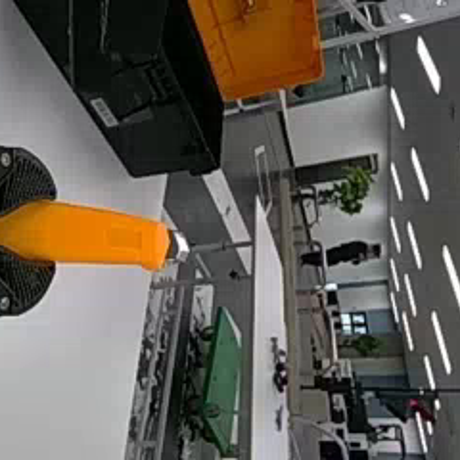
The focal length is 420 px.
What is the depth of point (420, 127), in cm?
721.8
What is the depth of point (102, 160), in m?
0.612
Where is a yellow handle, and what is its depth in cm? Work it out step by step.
Pixel: (56, 232)
Endpoints: (51, 259), (56, 202)
Apparent size = √((56 − 51)² + (259 − 202)²) = 57 px
True size ≈ 2.9 cm
Depth = focal length × true size / apparent size = 420 × 2.9 / 57 = 21.4 cm
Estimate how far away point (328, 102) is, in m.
9.030
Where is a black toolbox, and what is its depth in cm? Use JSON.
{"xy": [167, 131], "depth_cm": 58.7}
